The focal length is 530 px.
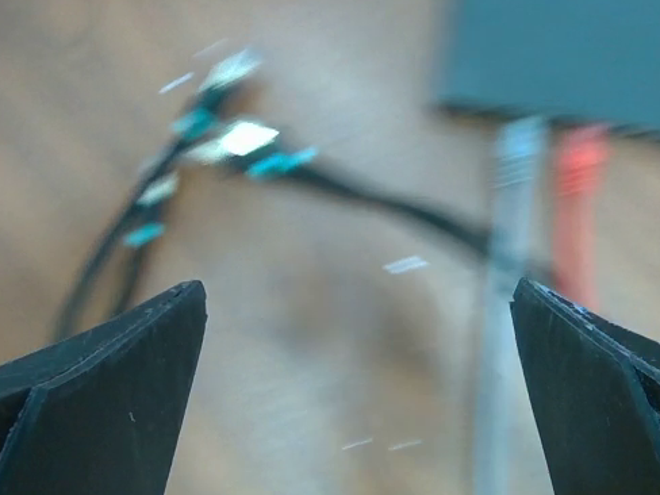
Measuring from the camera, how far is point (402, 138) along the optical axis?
263 millimetres

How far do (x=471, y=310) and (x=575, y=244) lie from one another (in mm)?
60

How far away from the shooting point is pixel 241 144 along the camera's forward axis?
10.51 inches

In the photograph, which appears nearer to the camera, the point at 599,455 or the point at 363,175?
the point at 599,455

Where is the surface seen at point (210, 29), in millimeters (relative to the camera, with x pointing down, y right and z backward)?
(-114, -62, -276)

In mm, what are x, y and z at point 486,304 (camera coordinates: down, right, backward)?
(28, 76, -254)

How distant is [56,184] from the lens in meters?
0.279

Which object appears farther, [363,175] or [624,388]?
[363,175]

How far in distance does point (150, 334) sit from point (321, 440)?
0.547ft

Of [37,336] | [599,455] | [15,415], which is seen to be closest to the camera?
[15,415]

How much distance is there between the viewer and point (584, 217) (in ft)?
0.827

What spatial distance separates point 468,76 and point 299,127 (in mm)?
86

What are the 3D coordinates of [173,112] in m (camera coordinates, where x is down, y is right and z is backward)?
(-0.069, -0.080, -0.275)

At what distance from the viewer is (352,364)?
0.259 meters

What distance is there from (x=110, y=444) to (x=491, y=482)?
0.206 m

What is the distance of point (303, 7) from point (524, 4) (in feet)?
0.361

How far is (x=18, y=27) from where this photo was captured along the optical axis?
11.28 inches

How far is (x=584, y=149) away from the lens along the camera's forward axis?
239 mm

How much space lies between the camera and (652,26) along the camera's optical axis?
0.755 feet

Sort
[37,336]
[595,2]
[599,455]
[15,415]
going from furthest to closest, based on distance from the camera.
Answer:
1. [37,336]
2. [595,2]
3. [599,455]
4. [15,415]

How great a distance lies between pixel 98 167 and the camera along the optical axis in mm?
278

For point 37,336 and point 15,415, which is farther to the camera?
point 37,336

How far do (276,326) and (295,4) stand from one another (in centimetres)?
16.5
